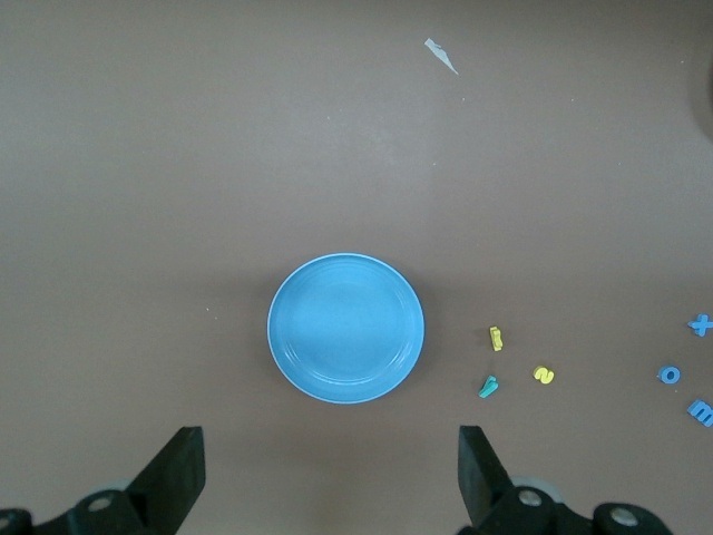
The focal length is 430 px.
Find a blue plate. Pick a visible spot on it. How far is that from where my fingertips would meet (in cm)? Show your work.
Where the fingertips would meet: at (332, 435), depth: about 16.4 cm
Blue plate: at (345, 320), depth: about 56.7 cm
Forward = object depth - fingertip depth = 56.7 - 16.4 = 40.3 cm
Right of the fingertips: about -0.8 cm
Down from the fingertips: about 0.1 cm
Straight-line distance = sqrt(forward^2 + right^2 + down^2) = sqrt(40.3^2 + (-0.8)^2 + 0.1^2) = 40.3 cm
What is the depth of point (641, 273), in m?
0.565
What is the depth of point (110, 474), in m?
0.604
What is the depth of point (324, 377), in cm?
57.5
